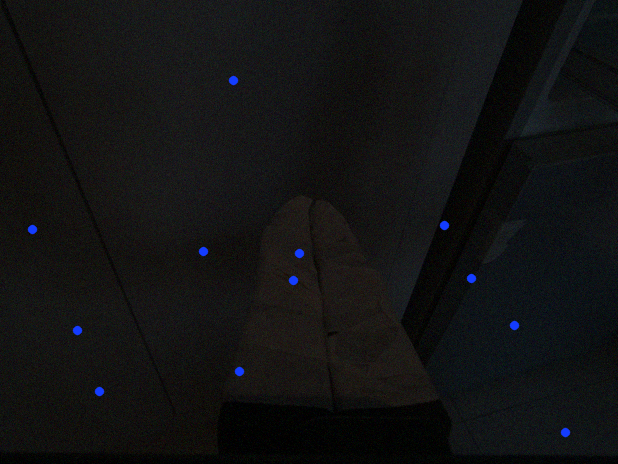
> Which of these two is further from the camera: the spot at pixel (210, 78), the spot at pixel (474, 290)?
The spot at pixel (474, 290)
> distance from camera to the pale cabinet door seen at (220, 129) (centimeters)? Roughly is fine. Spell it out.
Forty-eight centimetres
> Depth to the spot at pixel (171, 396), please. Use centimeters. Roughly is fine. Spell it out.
Eighty-eight centimetres
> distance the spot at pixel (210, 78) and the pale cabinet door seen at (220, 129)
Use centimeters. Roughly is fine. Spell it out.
Six centimetres
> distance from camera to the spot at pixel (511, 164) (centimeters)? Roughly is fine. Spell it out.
Sixty-two centimetres
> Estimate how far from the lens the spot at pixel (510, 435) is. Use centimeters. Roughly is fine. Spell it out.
One hundred twelve centimetres
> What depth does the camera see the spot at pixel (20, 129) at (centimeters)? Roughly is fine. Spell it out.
Thirty-nine centimetres
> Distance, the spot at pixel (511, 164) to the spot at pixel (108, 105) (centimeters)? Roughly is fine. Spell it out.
Fifty-three centimetres
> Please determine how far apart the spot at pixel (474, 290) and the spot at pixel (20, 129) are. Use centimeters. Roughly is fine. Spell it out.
Seventy-three centimetres
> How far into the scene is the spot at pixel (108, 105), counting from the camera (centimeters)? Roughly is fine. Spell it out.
Forty-one centimetres
